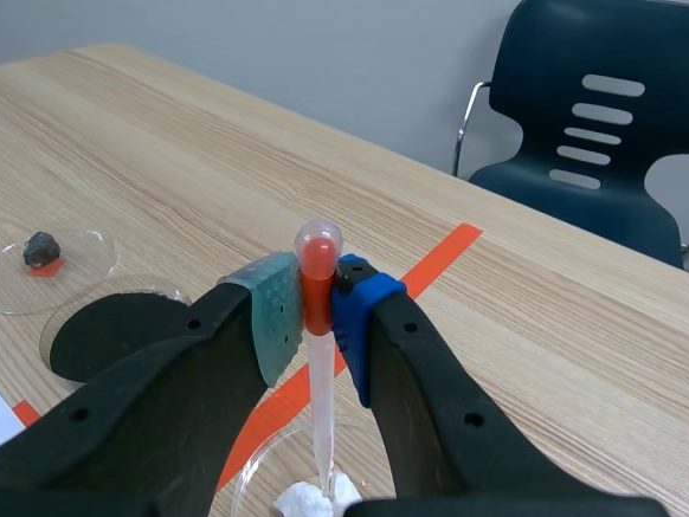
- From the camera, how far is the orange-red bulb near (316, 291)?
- Roughly 12 cm.
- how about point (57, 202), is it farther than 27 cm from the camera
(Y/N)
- Y.
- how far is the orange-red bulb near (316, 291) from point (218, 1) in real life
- Roughly 104 cm.
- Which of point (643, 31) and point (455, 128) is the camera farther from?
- Point (455, 128).
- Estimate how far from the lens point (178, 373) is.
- Roughly 7 cm.
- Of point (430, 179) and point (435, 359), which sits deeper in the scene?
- Point (430, 179).
